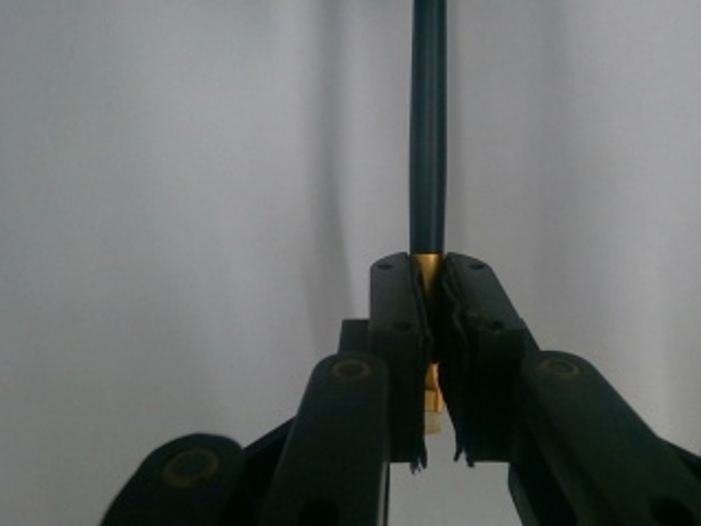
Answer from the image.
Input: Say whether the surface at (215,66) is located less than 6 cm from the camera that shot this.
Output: no
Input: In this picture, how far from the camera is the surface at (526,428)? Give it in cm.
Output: approx. 6.6 cm
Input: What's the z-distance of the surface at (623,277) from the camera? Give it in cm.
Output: approx. 15.6 cm
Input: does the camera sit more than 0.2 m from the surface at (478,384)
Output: no
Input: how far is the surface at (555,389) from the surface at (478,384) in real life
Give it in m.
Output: approx. 0.013 m
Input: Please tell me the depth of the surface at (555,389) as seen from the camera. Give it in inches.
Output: approx. 2.5 in
